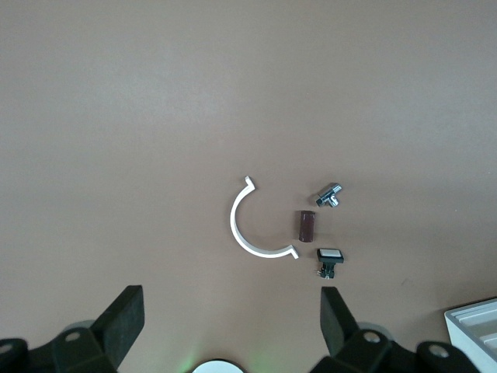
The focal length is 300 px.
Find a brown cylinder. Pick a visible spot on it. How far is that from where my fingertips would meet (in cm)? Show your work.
Where the fingertips would meet: pixel (232, 303), depth ≈ 16.4 cm
Brown cylinder: pixel (306, 236), depth ≈ 61.7 cm
Forward = object depth - fingertip depth = 61.7 - 16.4 = 45.3 cm
Right of the fingertips ≈ 12.4 cm
Down from the fingertips ≈ 3.3 cm
Total distance = sqrt(forward^2 + right^2 + down^2) = sqrt(45.3^2 + 12.4^2 + 3.3^2) = 47.1 cm
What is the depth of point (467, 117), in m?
0.582
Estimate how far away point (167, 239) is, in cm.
65.8
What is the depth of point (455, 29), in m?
0.554
